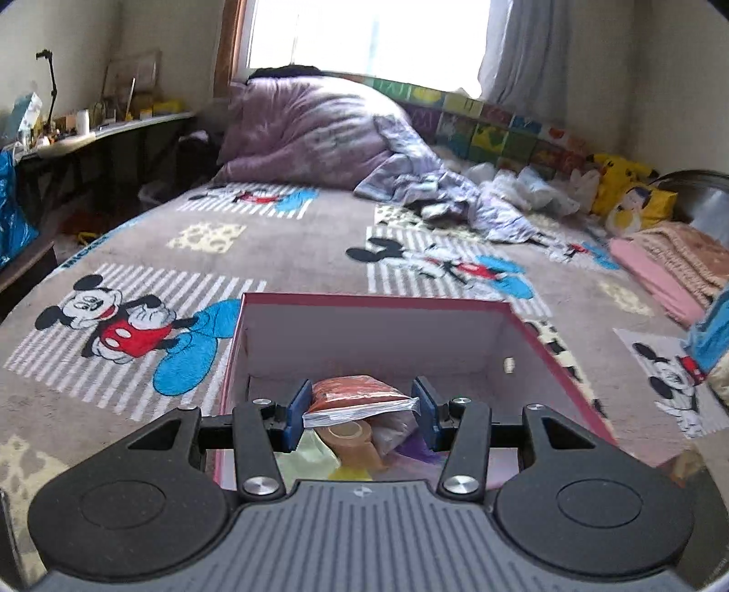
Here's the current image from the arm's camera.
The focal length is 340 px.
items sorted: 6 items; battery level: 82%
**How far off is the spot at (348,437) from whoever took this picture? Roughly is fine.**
Approximately 25 cm.

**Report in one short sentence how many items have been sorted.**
6 items have been sorted.

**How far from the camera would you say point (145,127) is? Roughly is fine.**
It's about 137 cm away.

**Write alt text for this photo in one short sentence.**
A black gripper holds a shiny reddish-brown packet over an open box on a bed with a cartoon mouse print.

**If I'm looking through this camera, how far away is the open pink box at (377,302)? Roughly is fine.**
32 cm.

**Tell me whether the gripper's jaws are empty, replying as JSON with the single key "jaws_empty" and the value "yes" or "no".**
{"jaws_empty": "no"}

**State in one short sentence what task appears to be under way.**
The gripper seems to be moving a small packet into or out of an open box on a bed.

